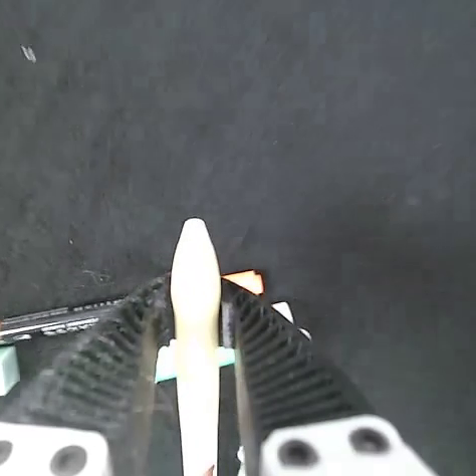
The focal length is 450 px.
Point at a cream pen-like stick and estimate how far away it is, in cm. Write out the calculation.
Location: (194, 271)
Opposite edges: (176, 348), (216, 348)
Apparent span = 216 - 176 = 40 px
Real span ≈ 1.2 cm
Depth = focal length * real span / apparent span = 450 * 1.2 / 40 = 13.5 cm
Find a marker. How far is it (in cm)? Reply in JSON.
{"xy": [78, 317], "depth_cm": 18.6}
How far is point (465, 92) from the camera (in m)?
0.177
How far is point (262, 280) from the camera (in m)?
0.193
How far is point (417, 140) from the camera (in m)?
0.181
